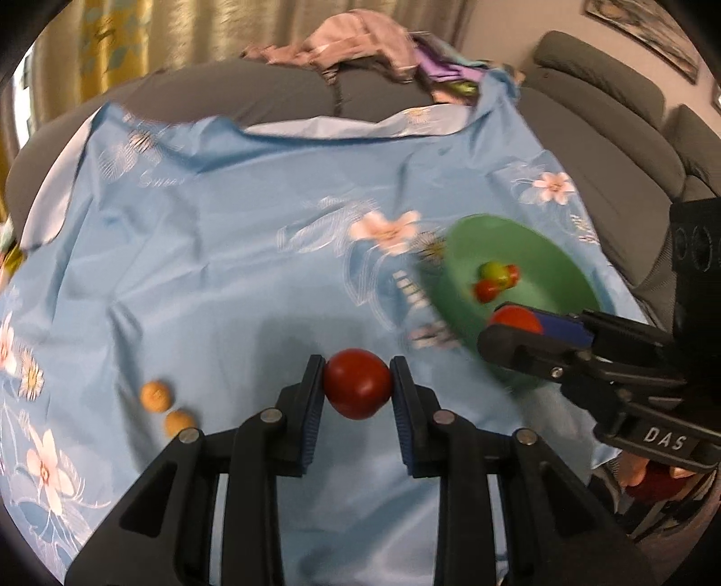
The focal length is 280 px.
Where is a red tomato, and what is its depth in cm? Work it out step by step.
Location: (356, 379)
Endpoints: (331, 357), (381, 407)
Size in pixels = √((381 - 331)² + (407 - 357)²) = 71 px
Real size ≈ 2.8 cm
Depth = focal length · real size / size in pixels = 280 · 2.8 / 71 = 11.0 cm
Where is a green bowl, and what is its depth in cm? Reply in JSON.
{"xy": [552, 283], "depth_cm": 29.7}
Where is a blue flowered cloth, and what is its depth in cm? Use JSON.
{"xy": [211, 255], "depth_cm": 24.4}
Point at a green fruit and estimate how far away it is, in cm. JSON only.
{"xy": [494, 271], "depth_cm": 30.4}
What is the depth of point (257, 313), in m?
0.25
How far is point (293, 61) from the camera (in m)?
0.41
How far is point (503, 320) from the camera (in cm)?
11.8
